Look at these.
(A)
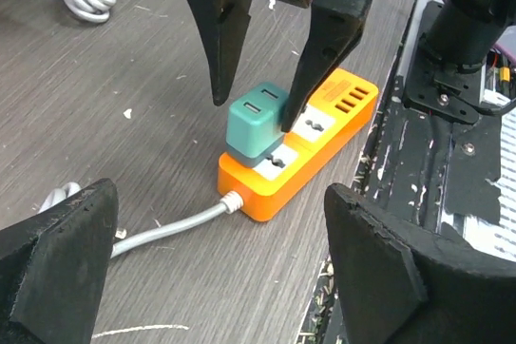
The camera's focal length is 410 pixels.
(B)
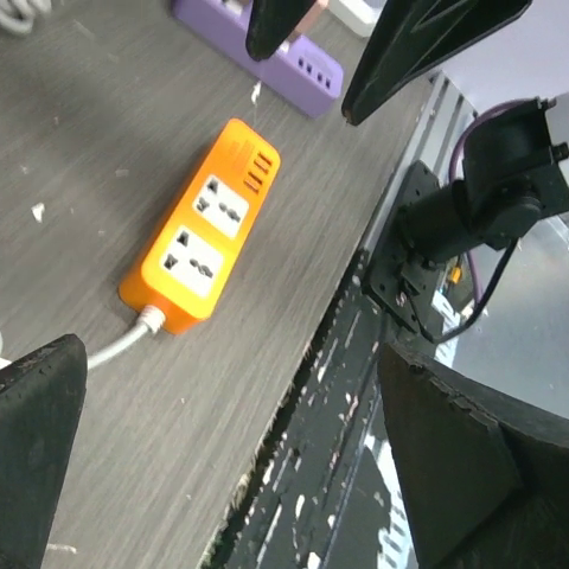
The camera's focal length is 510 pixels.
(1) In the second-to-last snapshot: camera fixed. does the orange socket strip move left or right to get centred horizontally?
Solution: left
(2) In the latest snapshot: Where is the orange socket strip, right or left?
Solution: left
